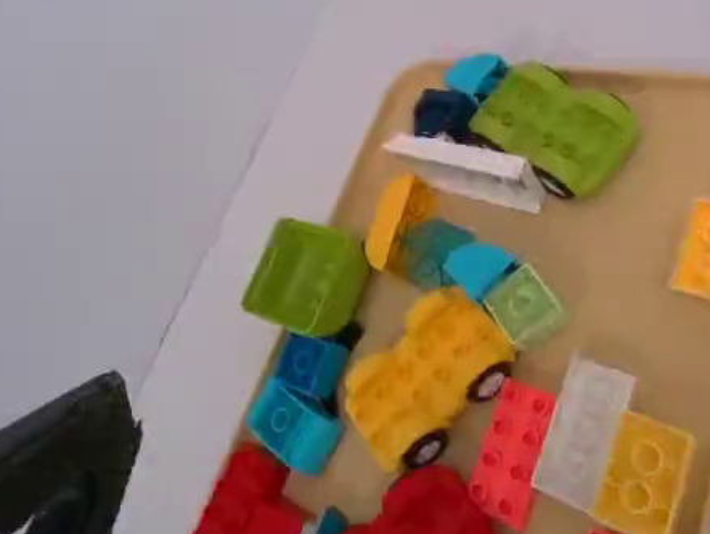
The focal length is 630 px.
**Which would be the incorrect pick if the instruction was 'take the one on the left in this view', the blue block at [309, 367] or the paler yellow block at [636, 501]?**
the paler yellow block

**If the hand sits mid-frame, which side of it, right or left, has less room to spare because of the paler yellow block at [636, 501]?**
right

